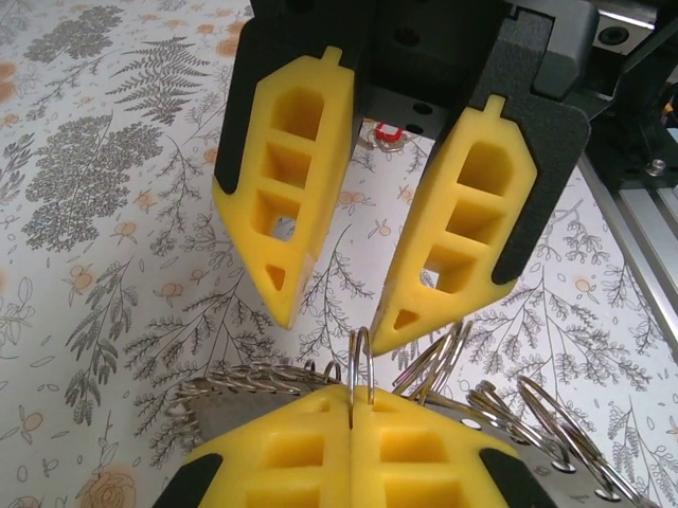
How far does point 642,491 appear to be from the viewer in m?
0.202

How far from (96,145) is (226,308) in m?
0.211

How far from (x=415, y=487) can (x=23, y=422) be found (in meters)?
0.253

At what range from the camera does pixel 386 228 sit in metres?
0.299

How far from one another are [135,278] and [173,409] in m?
0.098

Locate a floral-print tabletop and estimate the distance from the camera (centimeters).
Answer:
(117,169), 33.7 centimeters

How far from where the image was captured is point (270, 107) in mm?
91

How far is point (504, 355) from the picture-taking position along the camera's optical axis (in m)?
0.243

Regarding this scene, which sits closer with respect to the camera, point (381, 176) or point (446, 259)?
point (446, 259)

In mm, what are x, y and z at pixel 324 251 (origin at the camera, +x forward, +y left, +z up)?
(288, 12, 2)

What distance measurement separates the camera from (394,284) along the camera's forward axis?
0.096m

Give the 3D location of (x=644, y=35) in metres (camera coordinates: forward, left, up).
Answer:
(0.090, -0.067, 0.048)

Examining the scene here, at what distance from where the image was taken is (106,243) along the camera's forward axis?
0.293 m

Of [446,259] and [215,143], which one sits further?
[215,143]

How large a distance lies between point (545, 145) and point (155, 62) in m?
0.456

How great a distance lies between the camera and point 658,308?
26.0 cm

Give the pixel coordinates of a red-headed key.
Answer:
[390, 134]

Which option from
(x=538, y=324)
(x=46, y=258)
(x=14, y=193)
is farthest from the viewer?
(x=14, y=193)

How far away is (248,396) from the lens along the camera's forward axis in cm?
14.4

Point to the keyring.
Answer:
(360, 365)
